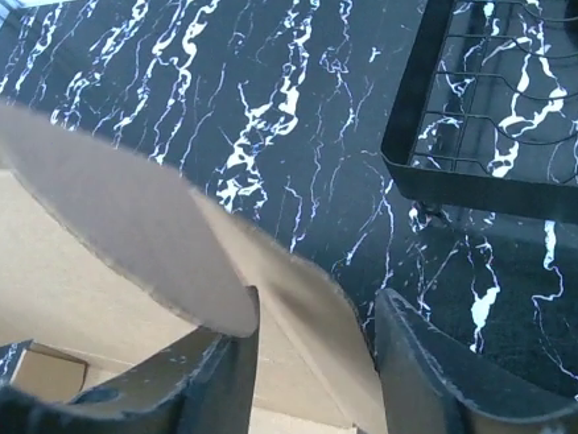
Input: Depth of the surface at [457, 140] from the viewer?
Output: Close to 14.9 inches.
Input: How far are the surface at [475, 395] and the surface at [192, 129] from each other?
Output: Close to 18.3 inches.
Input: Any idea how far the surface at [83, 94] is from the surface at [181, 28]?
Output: The distance is about 5.4 inches.
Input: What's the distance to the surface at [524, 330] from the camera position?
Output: It's 11.9 inches away.
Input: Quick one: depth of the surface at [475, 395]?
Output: Roughly 2.8 inches from the viewpoint.
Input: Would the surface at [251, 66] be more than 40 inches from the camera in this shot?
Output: nope
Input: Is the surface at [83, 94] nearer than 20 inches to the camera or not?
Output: nope
